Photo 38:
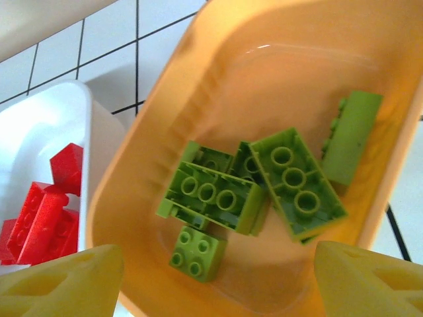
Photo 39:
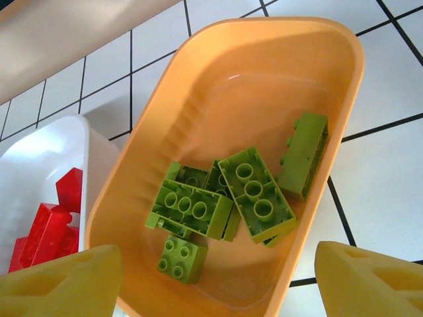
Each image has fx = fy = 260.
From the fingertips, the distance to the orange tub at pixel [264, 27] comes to eight inches.
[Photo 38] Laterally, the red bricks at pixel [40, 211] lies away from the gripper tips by six inches to the left.
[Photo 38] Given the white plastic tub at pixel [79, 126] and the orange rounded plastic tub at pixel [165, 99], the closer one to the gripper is the orange rounded plastic tub.
